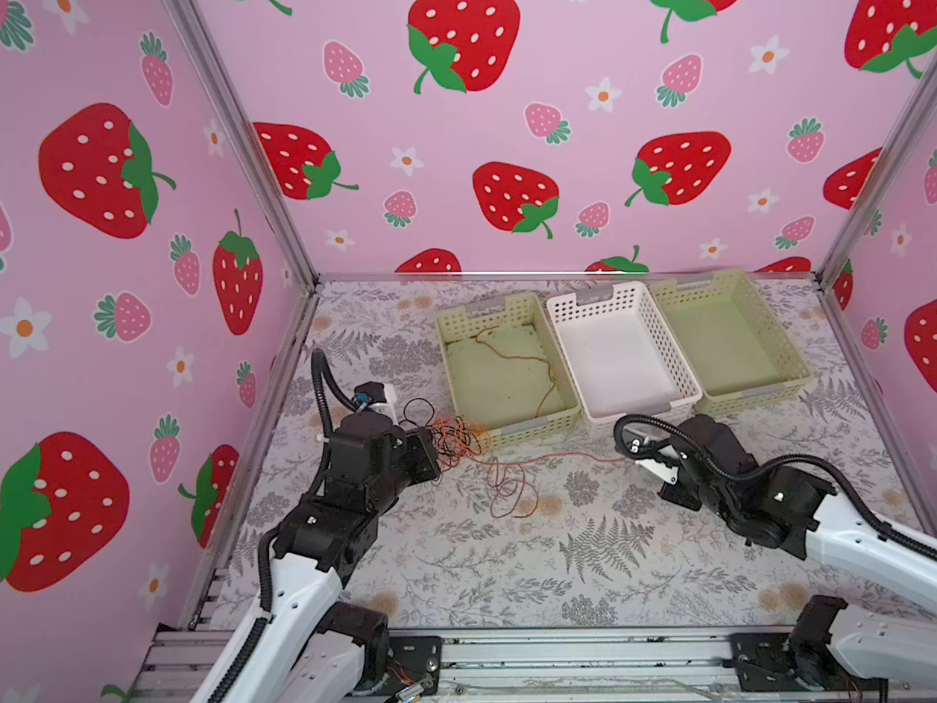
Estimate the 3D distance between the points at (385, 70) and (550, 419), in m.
0.654
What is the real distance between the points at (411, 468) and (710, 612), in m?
0.491
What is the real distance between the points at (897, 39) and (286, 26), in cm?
98.3
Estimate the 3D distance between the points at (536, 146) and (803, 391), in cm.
68.6
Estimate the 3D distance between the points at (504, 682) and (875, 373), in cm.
91.8
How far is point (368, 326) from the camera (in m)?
1.150
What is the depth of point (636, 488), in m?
0.920
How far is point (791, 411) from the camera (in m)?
1.015
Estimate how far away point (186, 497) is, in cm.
85.2
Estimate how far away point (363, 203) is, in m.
1.121
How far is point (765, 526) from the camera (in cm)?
55.8
